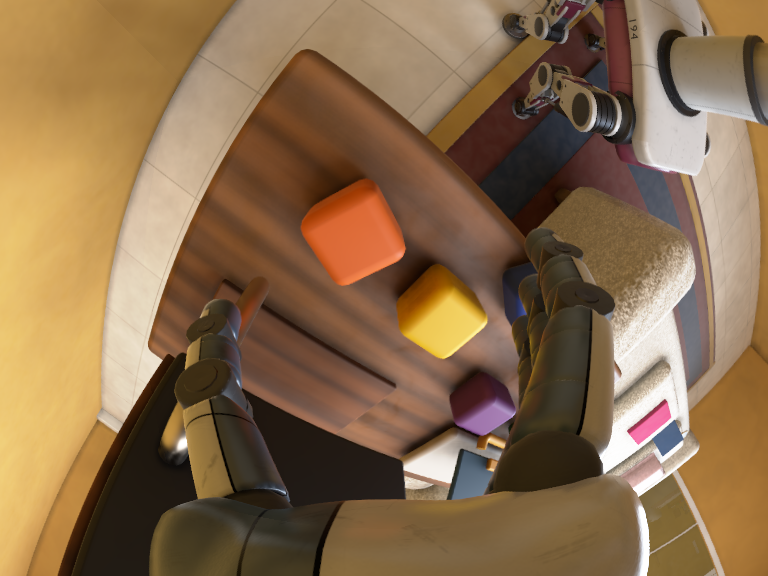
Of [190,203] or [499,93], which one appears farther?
[190,203]

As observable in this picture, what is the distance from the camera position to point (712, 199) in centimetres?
95.8

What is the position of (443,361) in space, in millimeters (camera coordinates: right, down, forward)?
(66, 81, 328)

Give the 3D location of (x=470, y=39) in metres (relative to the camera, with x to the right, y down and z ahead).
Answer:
(0.278, -0.798, 0.730)

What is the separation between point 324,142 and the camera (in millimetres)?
213

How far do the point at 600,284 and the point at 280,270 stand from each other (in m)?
0.63

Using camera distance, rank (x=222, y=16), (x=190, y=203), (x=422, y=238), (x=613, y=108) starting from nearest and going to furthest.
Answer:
(x=422, y=238) < (x=613, y=108) < (x=222, y=16) < (x=190, y=203)

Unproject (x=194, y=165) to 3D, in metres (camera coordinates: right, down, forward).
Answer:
(-0.685, -0.443, 0.899)

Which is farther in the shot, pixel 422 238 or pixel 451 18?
pixel 451 18

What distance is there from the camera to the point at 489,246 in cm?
26.1

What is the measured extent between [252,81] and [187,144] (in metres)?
0.33

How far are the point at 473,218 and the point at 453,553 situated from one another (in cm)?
25.0

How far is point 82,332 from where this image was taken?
3.283ft

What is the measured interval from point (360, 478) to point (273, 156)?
253 millimetres

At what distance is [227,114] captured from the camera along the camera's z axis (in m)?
0.82

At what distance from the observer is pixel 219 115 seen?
82.2cm

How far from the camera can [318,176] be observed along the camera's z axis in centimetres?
22.6

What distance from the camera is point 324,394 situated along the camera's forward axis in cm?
33.5

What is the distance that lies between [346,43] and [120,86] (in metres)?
0.69

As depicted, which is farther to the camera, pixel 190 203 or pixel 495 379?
pixel 190 203

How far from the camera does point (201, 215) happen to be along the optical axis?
236mm

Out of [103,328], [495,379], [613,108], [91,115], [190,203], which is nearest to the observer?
[495,379]

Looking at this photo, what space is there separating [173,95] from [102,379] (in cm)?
200.9
